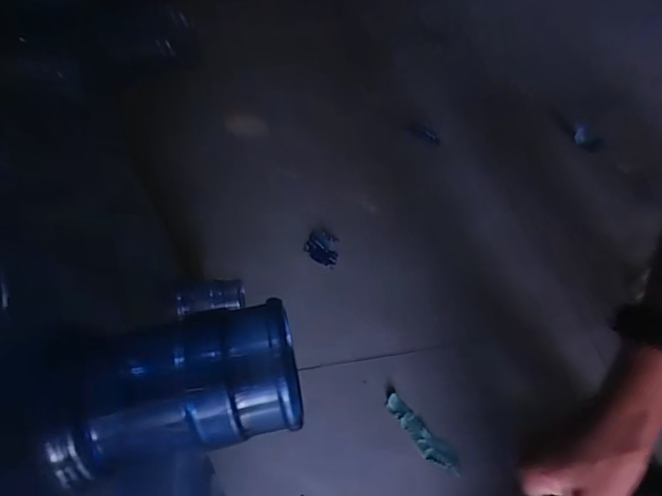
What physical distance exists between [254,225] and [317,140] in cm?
24.6

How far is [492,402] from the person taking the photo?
0.895m

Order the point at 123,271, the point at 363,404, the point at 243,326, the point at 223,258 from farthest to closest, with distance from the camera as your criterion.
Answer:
the point at 223,258 > the point at 363,404 > the point at 123,271 > the point at 243,326

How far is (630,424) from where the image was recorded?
0.327 metres

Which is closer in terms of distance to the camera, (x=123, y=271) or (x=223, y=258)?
(x=123, y=271)

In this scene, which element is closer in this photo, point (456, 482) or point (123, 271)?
point (123, 271)

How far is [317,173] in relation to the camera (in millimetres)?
1182

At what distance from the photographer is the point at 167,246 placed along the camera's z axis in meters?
0.747

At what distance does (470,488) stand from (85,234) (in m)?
0.709

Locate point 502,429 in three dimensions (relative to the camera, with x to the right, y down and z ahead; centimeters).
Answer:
(29.5, 31.4, 86.0)

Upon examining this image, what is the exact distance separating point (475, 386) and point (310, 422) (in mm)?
310

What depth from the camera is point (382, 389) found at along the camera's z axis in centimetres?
90.1

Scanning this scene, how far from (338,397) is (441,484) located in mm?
218

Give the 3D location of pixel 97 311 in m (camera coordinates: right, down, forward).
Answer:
(-0.335, 0.091, 0.706)

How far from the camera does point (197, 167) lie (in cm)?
100.9

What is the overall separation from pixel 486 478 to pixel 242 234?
70.4 cm

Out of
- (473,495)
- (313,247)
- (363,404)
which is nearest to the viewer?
(473,495)

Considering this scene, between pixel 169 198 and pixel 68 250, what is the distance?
39.1cm

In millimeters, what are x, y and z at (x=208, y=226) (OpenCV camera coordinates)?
(-275, -48, 1109)

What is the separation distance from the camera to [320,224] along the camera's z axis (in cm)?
121.5

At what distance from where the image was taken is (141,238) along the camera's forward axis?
71.0 cm

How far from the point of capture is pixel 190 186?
3.473 feet

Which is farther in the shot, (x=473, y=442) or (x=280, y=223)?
(x=280, y=223)
